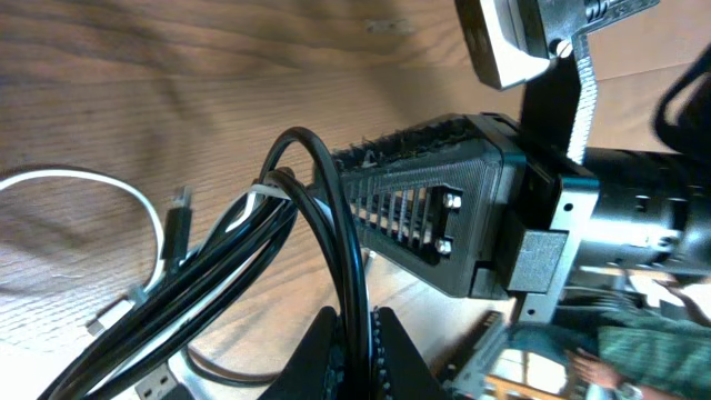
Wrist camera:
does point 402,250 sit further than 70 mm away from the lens yes
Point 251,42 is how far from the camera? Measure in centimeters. 27.9
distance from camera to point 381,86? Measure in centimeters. 39.4
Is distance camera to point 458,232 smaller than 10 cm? no
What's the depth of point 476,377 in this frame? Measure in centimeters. 49.9
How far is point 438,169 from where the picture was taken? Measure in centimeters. 12.5
